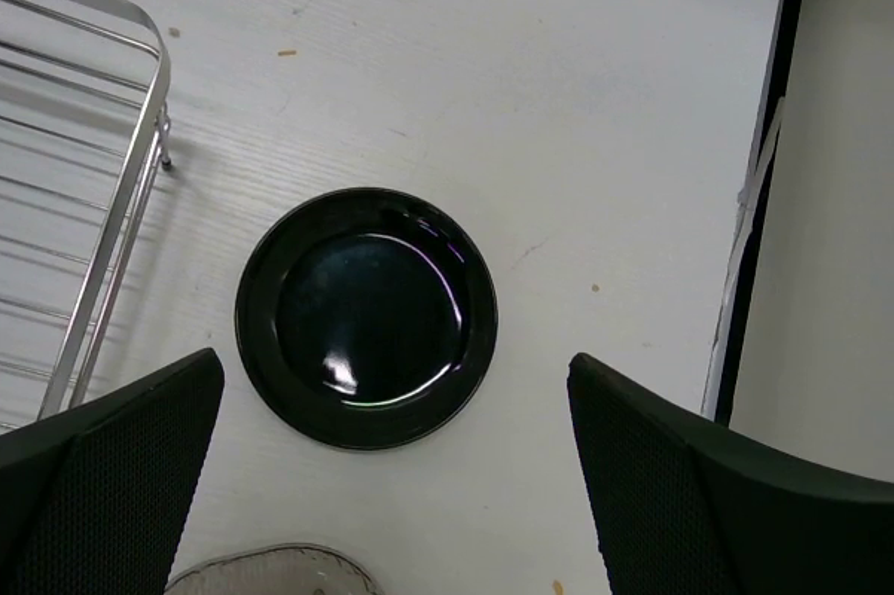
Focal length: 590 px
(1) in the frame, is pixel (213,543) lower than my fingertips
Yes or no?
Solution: yes
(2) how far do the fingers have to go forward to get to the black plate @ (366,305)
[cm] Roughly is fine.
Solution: 14 cm
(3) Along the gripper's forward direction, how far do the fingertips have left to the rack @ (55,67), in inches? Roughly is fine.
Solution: 9 in
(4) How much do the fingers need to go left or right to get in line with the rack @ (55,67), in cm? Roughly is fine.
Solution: left by 20 cm
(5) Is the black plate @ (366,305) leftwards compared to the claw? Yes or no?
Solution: yes
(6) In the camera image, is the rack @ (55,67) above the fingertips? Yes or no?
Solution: yes
